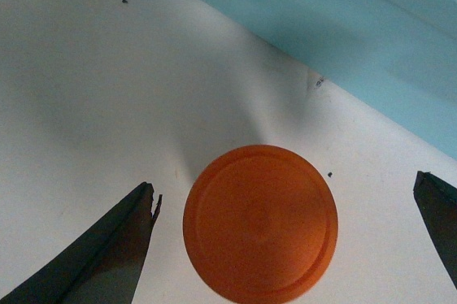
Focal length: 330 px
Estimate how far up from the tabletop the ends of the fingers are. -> I'd estimate 8.0 cm.
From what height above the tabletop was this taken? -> It's 18.3 cm up.
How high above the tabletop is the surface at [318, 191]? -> Its height is 7.9 cm.
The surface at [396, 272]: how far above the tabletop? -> Its height is 0.0 cm.
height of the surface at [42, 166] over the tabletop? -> It's 0.0 cm up.
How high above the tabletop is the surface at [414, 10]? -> It's 9.1 cm up.
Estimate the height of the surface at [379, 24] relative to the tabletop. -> It's 7.4 cm up.
